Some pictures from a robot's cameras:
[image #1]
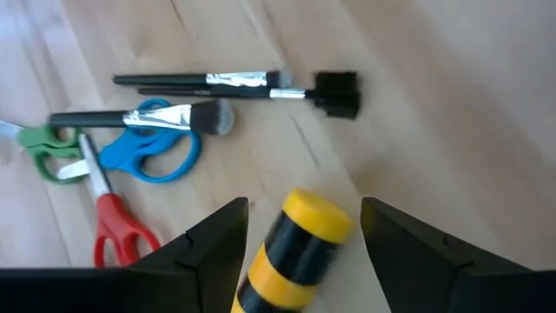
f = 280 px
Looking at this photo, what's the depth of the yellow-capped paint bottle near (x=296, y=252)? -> 4.8 in
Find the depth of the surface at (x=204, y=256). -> 2.5 in
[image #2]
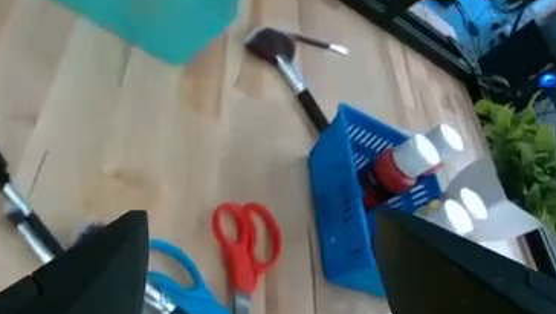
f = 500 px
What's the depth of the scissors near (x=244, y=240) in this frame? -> 13.6 in
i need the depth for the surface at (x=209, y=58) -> 17.7 in
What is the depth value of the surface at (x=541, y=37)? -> 136.9 in
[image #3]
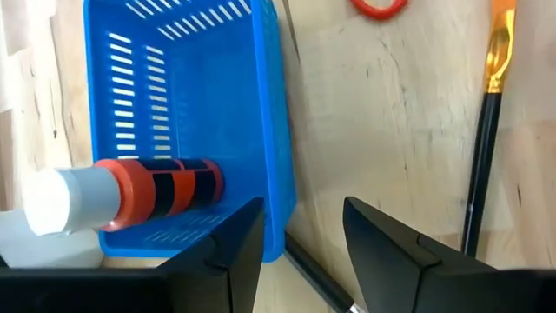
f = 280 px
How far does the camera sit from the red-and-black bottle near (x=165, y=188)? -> 5.6 in
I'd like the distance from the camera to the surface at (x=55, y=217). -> 3.9 in
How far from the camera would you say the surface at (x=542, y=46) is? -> 5.1 in
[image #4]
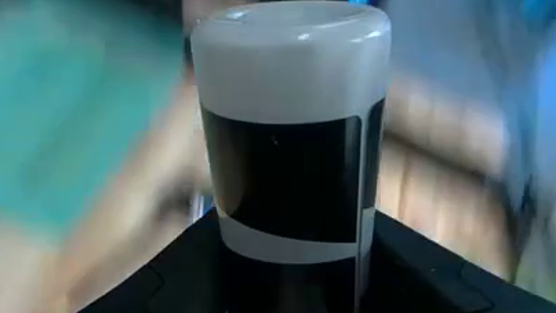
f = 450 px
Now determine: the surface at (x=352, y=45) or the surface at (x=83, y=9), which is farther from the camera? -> The surface at (x=83, y=9)
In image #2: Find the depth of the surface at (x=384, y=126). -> 17.9 in
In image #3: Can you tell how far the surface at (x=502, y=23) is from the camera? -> 5.2 in
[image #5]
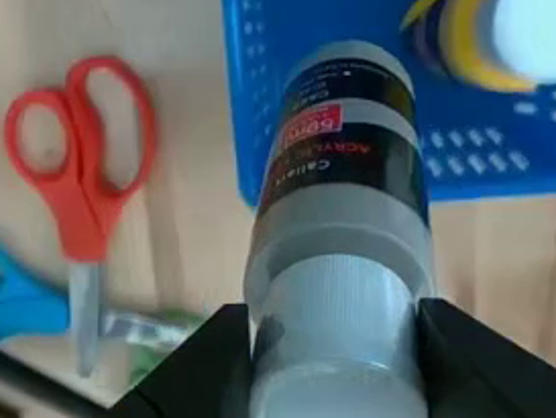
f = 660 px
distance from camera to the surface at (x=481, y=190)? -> 8.0 in
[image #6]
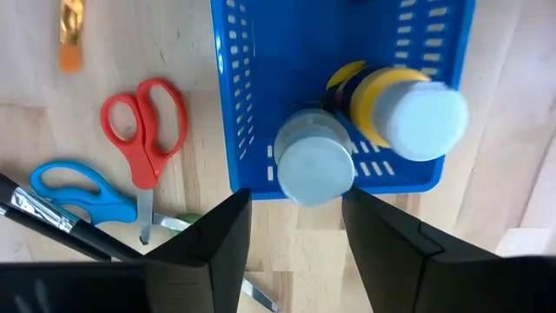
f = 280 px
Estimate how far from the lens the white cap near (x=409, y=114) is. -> 3.8 in
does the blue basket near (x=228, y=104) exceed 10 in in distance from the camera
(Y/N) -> N
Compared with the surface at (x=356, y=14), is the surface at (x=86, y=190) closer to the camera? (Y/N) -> N
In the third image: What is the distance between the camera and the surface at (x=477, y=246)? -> 5.4 in
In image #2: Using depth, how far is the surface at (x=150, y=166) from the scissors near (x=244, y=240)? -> 3.3 in
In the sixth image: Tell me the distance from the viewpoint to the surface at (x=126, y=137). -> 7.8 in
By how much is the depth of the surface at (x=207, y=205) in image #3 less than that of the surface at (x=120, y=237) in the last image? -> 1.9 in
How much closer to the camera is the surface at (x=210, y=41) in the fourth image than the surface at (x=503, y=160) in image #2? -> 17.7 in
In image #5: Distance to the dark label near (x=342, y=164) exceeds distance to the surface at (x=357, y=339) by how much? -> 1.2 in
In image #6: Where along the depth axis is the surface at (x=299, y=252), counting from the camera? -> 9.5 in
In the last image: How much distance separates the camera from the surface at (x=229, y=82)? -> 5.2 in
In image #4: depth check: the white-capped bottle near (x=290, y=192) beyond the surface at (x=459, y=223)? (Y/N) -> N
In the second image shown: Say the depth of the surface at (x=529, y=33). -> 139.7 in
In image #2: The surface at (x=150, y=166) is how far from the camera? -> 13.4 in
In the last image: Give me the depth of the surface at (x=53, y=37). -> 6.9 in
